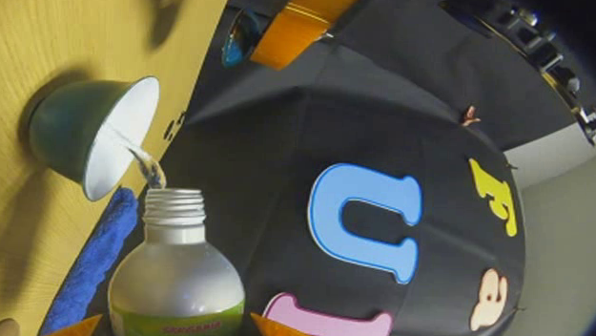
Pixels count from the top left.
Q1. Pixel (85, 73) nearer to the lens than pixel (410, 323)? (yes/no)
A1. Yes

Q2. What's the z-distance of pixel (14, 182) from the camera (cm)? Tell me briefly.
A2. Pixel (14, 182) sits 9.5 cm from the camera.

Q3. is pixel (86, 133) further away than 20 cm from cam
(yes/no)
A3. No

Q4. What is the distance between the camera and pixel (89, 330) (cm)? Tell me briefly.
A4. The image puts pixel (89, 330) at a depth of 8.5 cm.

Q5. Is pixel (315, 191) further away from the camera than pixel (57, 116)? (yes/no)
A5. Yes

Q6. what's the real distance pixel (86, 133) to pixel (410, 323)
Report lengths in cm. Tell me briefly.
A6. The distance from pixel (86, 133) to pixel (410, 323) is 75.9 cm.

Q7. Estimate how far pixel (14, 182) lies from pixel (57, 116) in the physical scene. Report lengths in cm. Tell me briefly.
A7. Pixel (57, 116) and pixel (14, 182) are 5.0 cm apart.

